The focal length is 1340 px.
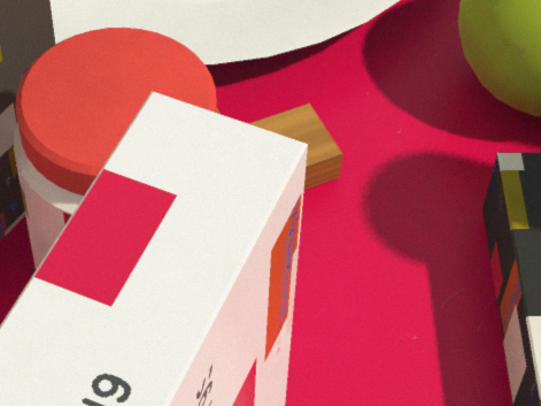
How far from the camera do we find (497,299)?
1.625 ft

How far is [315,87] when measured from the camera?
0.56m

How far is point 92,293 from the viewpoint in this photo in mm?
279

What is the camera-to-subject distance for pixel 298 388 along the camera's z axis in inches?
18.61

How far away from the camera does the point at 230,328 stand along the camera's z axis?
294 mm

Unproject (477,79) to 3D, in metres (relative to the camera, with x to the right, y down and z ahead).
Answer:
(0.087, -0.052, 0.566)

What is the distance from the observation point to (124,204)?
29.4cm

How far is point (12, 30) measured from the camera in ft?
1.46

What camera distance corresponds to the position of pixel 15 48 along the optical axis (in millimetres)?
452

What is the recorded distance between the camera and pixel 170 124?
0.31 m
